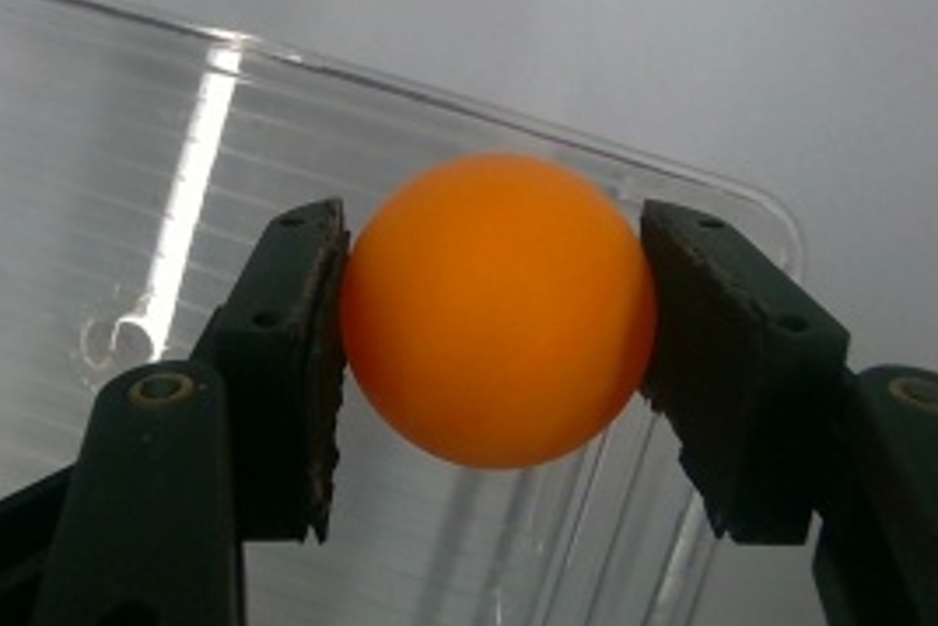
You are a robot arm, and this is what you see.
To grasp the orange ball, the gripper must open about 3.4 centimeters.
